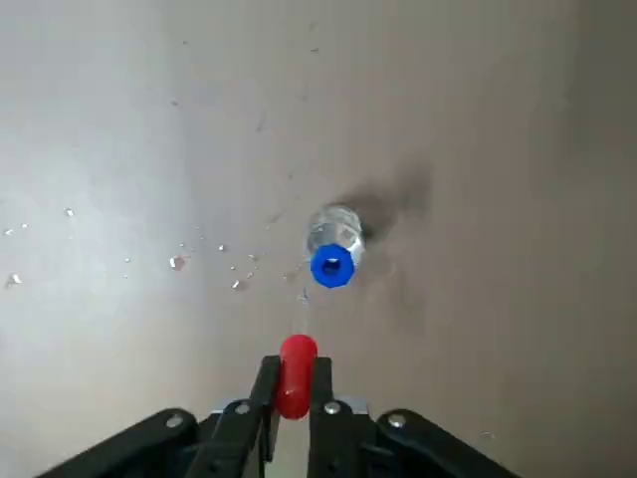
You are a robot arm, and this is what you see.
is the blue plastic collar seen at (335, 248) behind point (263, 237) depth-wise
no

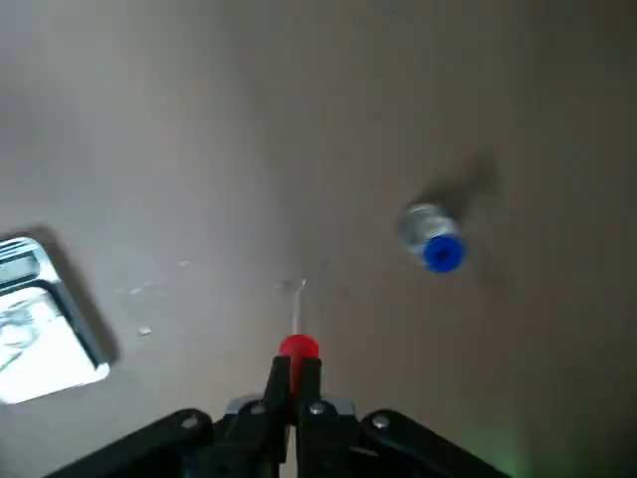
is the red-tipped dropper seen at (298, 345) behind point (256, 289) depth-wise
no

